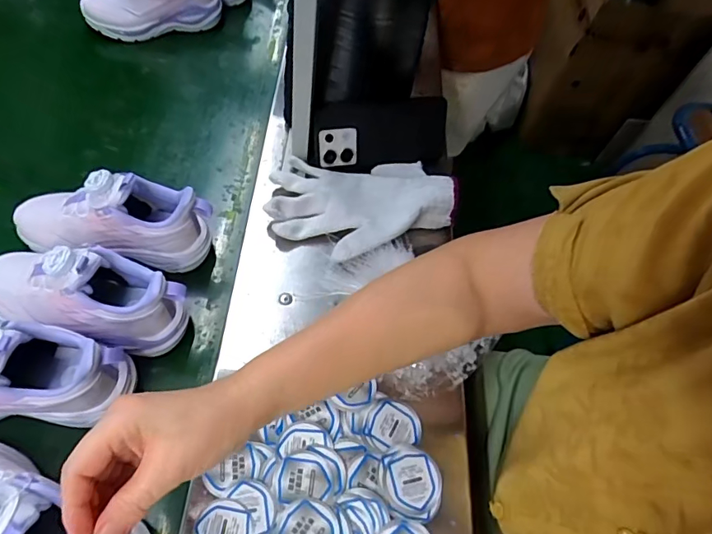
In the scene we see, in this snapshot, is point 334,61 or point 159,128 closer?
point 334,61

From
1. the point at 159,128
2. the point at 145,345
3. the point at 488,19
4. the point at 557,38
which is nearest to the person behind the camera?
the point at 145,345

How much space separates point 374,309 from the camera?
0.349m

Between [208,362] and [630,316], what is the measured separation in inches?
14.35

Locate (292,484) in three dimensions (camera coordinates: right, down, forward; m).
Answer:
(-0.053, 0.178, 0.374)

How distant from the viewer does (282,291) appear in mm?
485

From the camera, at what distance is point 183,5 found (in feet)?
2.329

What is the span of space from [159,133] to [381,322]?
0.451 metres

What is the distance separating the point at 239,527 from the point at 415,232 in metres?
0.345

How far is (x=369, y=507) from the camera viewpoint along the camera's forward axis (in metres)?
0.373

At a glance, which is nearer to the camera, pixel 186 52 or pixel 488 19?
pixel 186 52

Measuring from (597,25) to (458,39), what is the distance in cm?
63.6

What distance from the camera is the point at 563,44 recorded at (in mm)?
1455

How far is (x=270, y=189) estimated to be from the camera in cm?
56.5

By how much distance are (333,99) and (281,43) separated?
312 millimetres

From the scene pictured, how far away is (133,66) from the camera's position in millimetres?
692

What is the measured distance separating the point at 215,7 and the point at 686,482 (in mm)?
816

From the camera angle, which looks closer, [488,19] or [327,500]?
[327,500]

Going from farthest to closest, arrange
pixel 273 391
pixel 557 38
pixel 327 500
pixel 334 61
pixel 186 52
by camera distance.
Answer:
1. pixel 557 38
2. pixel 186 52
3. pixel 334 61
4. pixel 327 500
5. pixel 273 391

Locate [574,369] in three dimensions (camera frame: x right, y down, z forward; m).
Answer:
(0.146, 0.070, 0.330)

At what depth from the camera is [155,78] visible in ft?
2.246

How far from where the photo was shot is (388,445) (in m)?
0.401

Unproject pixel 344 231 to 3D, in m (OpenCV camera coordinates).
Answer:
(-0.014, -0.038, 0.516)
